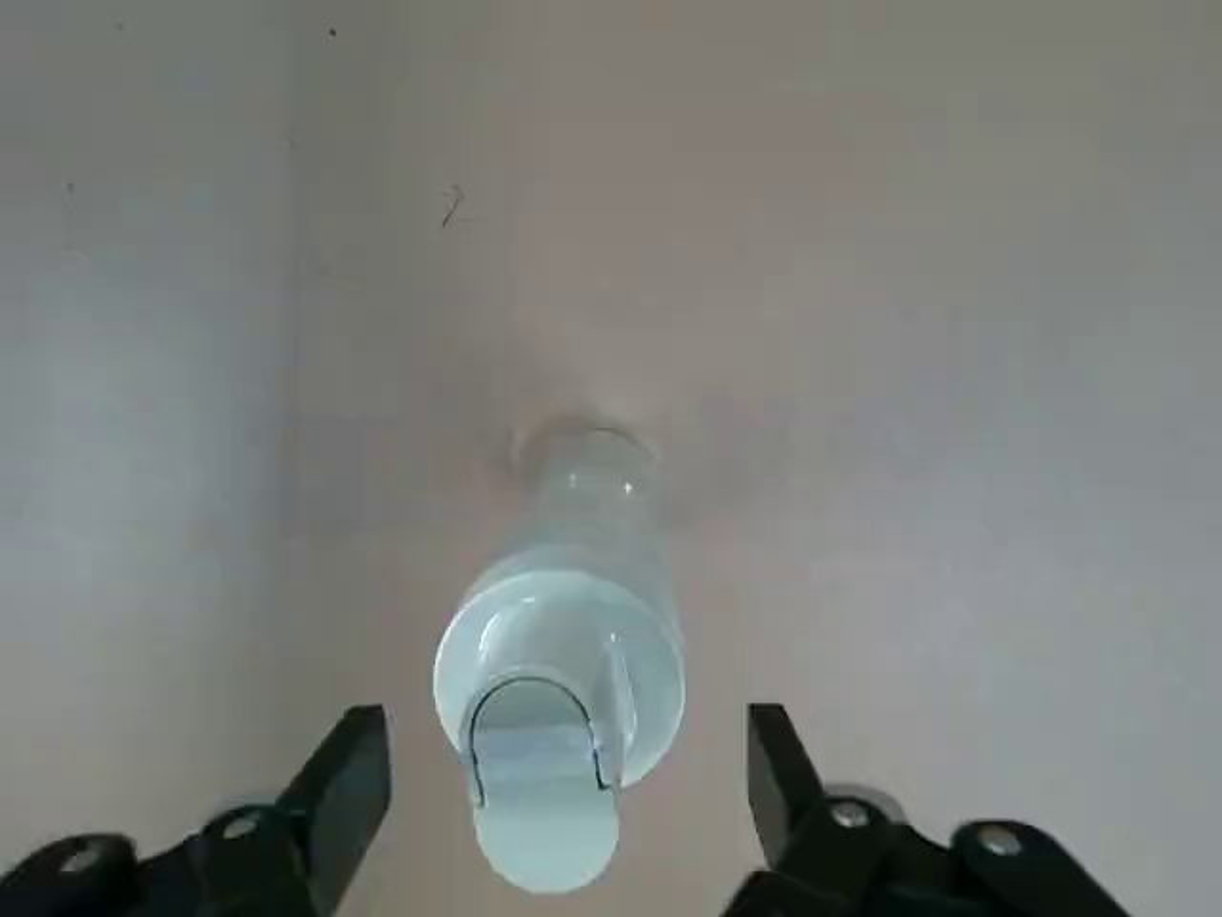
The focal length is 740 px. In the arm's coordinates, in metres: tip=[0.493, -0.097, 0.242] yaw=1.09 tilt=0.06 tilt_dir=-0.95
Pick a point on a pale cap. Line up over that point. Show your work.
Pale cap: at (550, 755)
Where the gripper would land: (572, 720)
Gap right in the picture ≈ -0.003 m
Gap up in the picture ≈ 0.001 m
Picture right, in the arm's axes = (cos(yaw), sin(yaw)) = (cos(1.09), sin(1.09)) = (0.462, 0.887)
Picture up, in the arm's axes = (-sin(yaw), cos(yaw)) = (-0.887, 0.462)
Move = gap right · picture right + gap up · picture up = -0.003 · (0.462, 0.887) + 0.001 · (-0.887, 0.462) = (-0.002, -0.002) m
New position = tip + move = (0.493, -0.097) + (-0.002, -0.002) = (0.491, -0.099) m
Length of the move = √((-0.002)² + (-0.002)²) = 0.003 m
Lined up before moving (within 0.02 m)? 0.003 < 0.02, so yes
